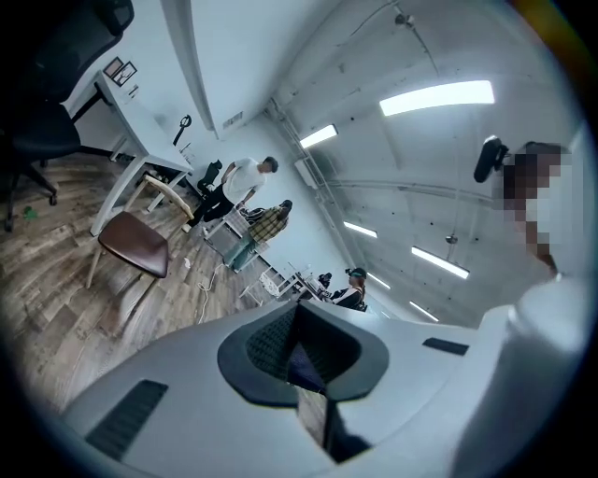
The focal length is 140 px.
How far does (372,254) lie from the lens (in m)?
5.333

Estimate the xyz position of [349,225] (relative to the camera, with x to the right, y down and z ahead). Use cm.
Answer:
(150.6, -28.4, 387.7)

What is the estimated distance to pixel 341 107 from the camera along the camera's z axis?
6.671 feet

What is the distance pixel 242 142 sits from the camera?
11.123 ft

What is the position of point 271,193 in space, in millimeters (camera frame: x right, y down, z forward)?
(-760, -1244, 4077)

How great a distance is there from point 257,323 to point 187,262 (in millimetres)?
1790

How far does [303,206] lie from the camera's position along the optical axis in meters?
4.550

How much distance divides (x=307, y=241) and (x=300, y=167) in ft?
7.976

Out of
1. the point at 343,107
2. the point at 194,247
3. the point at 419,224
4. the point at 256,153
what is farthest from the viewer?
the point at 256,153

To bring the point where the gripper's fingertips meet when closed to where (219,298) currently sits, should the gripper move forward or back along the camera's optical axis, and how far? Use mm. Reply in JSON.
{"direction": "forward", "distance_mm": 1310}

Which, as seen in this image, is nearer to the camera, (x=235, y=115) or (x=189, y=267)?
(x=189, y=267)

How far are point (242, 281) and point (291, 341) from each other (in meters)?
2.504

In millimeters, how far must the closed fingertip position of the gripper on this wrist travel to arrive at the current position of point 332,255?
5427

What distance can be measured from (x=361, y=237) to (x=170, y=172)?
18.475ft

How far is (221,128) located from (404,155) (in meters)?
3.846

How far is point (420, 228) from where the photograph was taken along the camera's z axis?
2711 mm

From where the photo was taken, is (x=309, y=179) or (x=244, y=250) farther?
(x=309, y=179)

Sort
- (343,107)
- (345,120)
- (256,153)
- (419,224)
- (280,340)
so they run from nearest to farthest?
(280,340), (343,107), (345,120), (419,224), (256,153)

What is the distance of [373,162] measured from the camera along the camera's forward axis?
8.496 feet

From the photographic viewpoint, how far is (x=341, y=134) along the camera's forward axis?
2.601 m

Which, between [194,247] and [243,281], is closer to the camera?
[194,247]

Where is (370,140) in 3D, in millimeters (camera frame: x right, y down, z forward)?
(1396, -1809, 2213)

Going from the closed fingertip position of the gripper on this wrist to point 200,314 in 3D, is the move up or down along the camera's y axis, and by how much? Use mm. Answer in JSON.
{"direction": "down", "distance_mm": 643}

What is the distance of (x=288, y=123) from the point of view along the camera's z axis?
10.349ft

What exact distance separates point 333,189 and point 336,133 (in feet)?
7.158

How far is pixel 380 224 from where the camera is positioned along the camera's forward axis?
3906 millimetres

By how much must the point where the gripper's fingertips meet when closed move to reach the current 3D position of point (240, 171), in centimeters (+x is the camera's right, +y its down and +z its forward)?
(-77.6, -92.9, 164.8)
